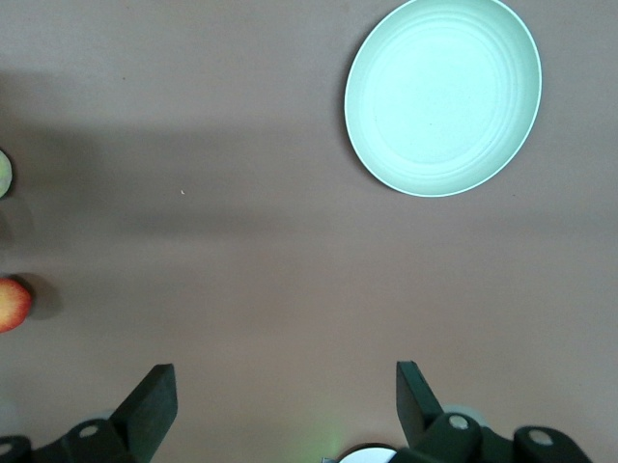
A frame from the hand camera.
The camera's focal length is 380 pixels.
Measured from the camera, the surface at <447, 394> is 23.9 inches away.
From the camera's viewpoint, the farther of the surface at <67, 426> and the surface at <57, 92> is the surface at <67, 426>.
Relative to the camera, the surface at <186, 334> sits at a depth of 22.3 inches.
